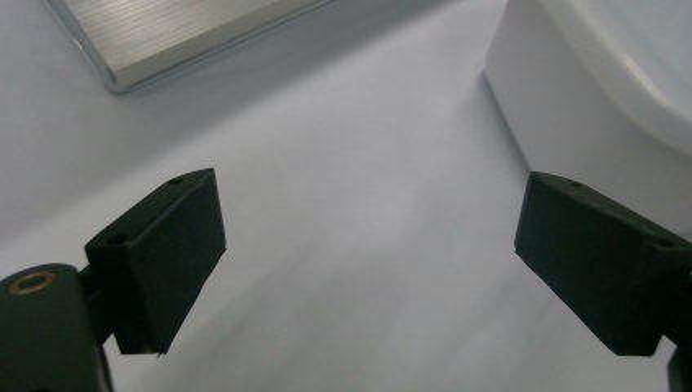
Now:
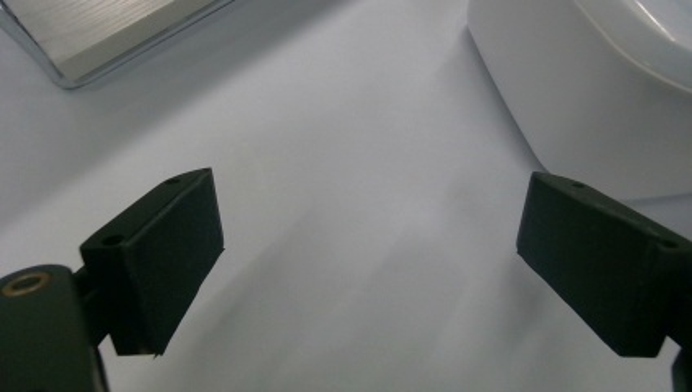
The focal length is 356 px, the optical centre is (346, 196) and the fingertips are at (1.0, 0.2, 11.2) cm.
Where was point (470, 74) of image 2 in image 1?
[484, 113]
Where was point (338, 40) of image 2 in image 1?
[367, 72]
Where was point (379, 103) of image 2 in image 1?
[400, 132]
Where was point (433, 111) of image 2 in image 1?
[449, 143]
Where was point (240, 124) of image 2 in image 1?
[276, 141]
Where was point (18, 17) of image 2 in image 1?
[81, 24]
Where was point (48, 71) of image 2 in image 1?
[104, 76]
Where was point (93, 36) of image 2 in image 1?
[148, 49]
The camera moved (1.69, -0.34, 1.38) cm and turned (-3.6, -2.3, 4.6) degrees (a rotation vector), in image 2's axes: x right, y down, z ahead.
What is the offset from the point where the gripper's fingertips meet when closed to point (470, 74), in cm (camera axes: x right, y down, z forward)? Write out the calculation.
Match in image 1: (484, 113)
Lens distortion: small
With the camera's turn undone = (484, 113) rotated by (3.6, 2.3, -4.6) degrees = (495, 76)
Shift in x = 495 − 470 = 25 px
Pixels from centre = 495 − 346 = 149 px
Depth = (focal length × move right − pixels from centre × move ahead) ÷ shift = (356 × 1.69 − 149 × 1.38) ÷ 25 = (601.64 − 205.62) ÷ 25 = 396.02 ÷ 25 = 15.8 cm
Right of the camera = (x − centre x) × depth ÷ focal length = (470 − 346) × 15.8 ÷ 356 = 5.5 cm
Down from the camera = (y − centre y) × depth ÷ focal length = (74 − 196) × 15.8 ÷ 356 = -5.4 cm
From the fingertips = (right, down, depth) − fingertips = (5.5, -5.4, 15.8) − (1.0, 0.2, 11.2) = (4.5, -5.6, 4.6) cm
Would the fingertips close on that exact spot? no
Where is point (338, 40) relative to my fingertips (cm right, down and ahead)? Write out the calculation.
Match in image 1: (367, 72)
Lens distortion: small
With the camera's turn undone = (367, 72) rotated by (3.6, 2.3, -4.6) degrees = (371, 44)
Shift in x = 371 − 338 = 33 px
Pixels from centre = 371 − 346 = 25 px
Depth = (focal length × move right − pixels from centre × move ahead) ÷ shift = (356 × 1.69 − 25 × 1.38) ÷ 33 = (601.64 − 34.5) ÷ 33 = 567.14 ÷ 33 = 17.2 cm
Right of the camera = (x − centre x) × depth ÷ focal length = (338 − 346) × 17.2 ÷ 356 = -0.4 cm
Down from the camera = (y − centre y) × depth ÷ focal length = (40 − 196) × 17.2 ÷ 356 = -7.5 cm
From the fingertips = (right, down, depth) − fingertips = (-0.4, -7.5, 17.2) − (1.0, 0.2, 11.2) = (-1.4, -7.7, 6.0) cm
Would the fingertips close on that exact spot? no
